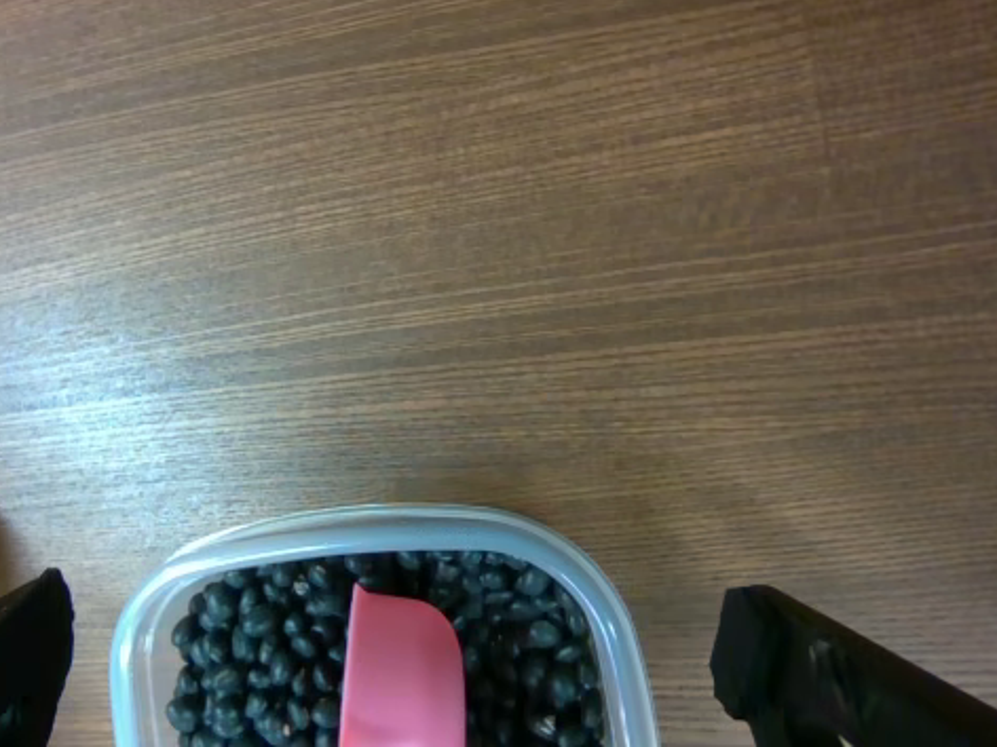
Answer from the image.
How close are the fingertips to the scoop located at x=404, y=659, distance-wise (mm)? Answer in JSON. -> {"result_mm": 102}
How far off are the gripper fingertips from the bowl located at x=377, y=526 (mm)? Answer in JSON. -> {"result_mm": 101}
